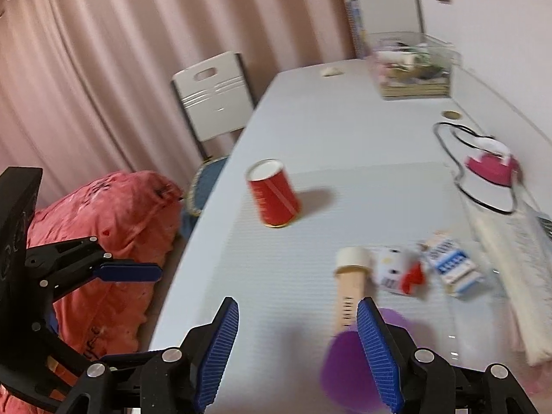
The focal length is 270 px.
Prompt: length the red paper cup seen at x=274, y=194 please
(in mm) Roughly is fine. Answer in a sentence.
Response: That's around 100 millimetres.

Prompt: how wide would u say the red paper cup seen at x=274, y=194 is
(in mm) Roughly is fine. Tell me briefly.
Response: Something like 56 millimetres.

Prompt: Depth reading at the chair seen at x=212, y=98? (in mm) Roughly is fine. Tell me briefly.
Response: Depth: 1091 millimetres.

Prompt: So which is further, the red paper cup seen at x=274, y=194 or the white cap seen at x=353, y=259? Answer in a sentence.
Response: My answer is the red paper cup.

Prompt: Which one is more in the foreground, the red quilt seen at x=107, y=225 or the purple cup seen at x=341, y=372? Tell me briefly.
Response: Closer: the purple cup

